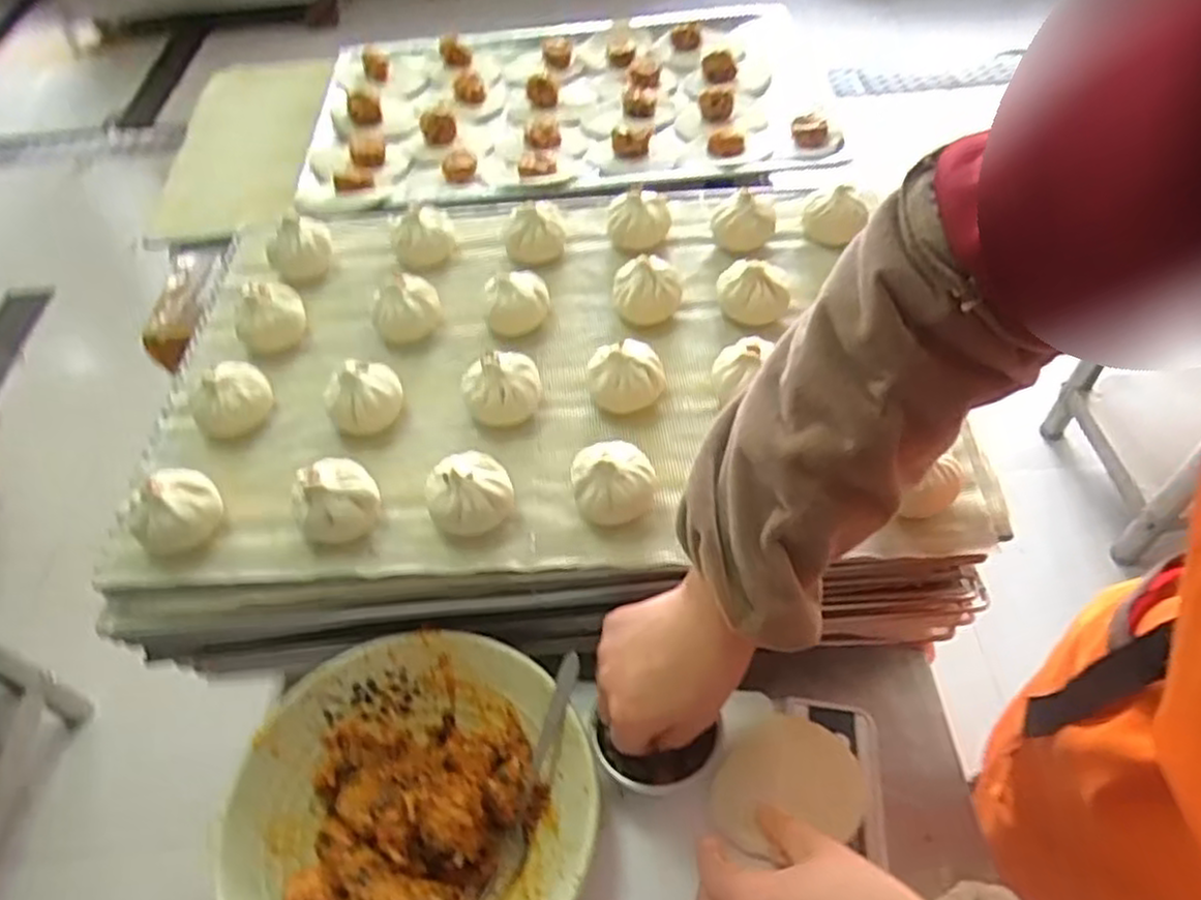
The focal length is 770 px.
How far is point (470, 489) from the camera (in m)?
0.492
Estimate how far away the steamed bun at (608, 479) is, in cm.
50.7
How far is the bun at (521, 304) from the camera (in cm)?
61.9
